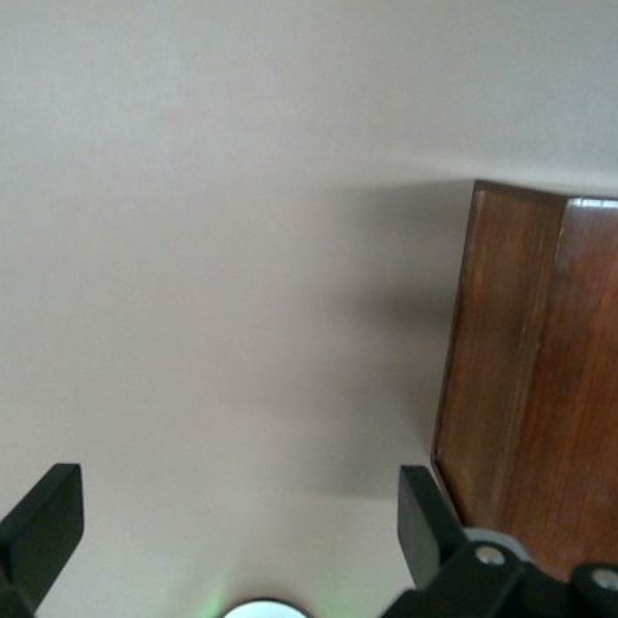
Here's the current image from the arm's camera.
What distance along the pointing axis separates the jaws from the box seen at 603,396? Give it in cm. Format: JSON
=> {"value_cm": 24.7}
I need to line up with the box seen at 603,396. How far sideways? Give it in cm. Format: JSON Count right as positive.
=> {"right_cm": 26.5}
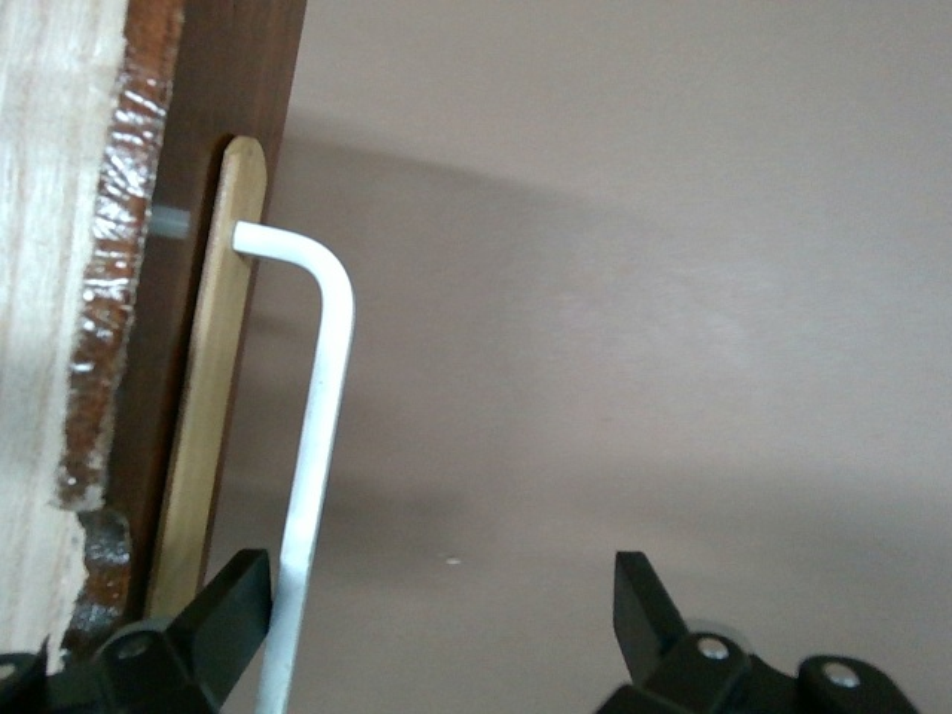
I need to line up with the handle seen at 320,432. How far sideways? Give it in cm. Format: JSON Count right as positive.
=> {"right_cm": -2.7}
